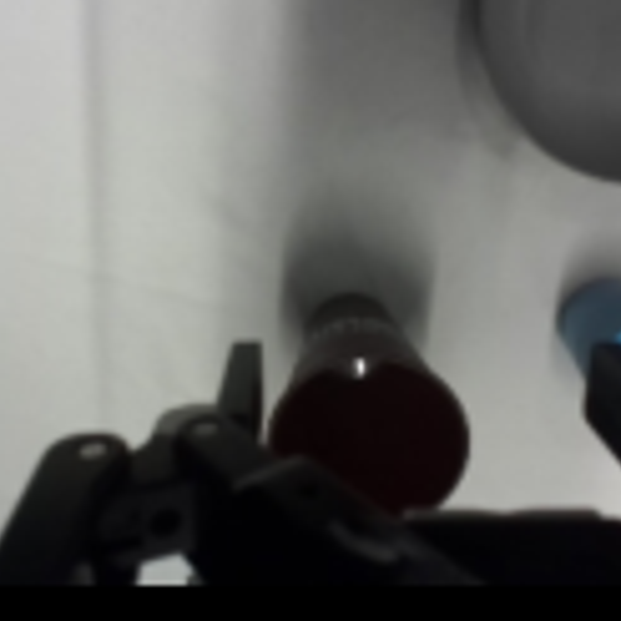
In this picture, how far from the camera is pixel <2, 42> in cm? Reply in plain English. The camera is 34.8 cm from pixel <2, 42>.
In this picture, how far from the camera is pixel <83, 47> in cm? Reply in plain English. The camera is 34.7 cm from pixel <83, 47>.
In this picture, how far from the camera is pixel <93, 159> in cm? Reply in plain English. The camera is 36.9 cm from pixel <93, 159>.
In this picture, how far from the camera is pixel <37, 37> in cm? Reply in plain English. The camera is 34.6 cm from pixel <37, 37>.
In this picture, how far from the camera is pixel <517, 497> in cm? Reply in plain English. The camera is 44.2 cm from pixel <517, 497>.
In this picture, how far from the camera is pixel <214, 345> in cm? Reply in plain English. The camera is 40.9 cm from pixel <214, 345>.
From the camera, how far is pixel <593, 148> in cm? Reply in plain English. 32.0 cm.
